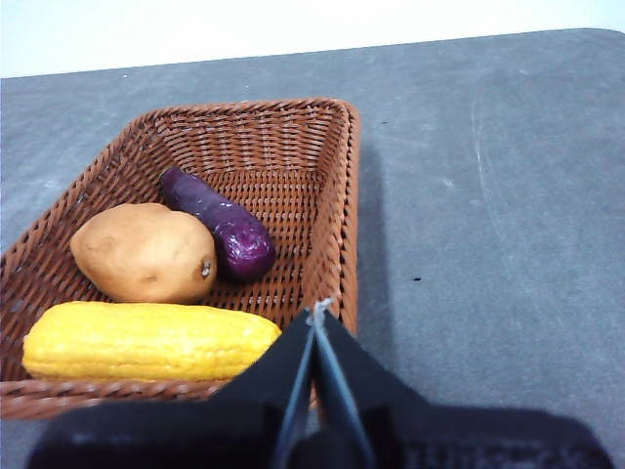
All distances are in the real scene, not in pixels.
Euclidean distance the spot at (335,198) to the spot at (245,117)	147 mm
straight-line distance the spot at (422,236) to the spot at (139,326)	203 mm
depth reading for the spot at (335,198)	267 mm
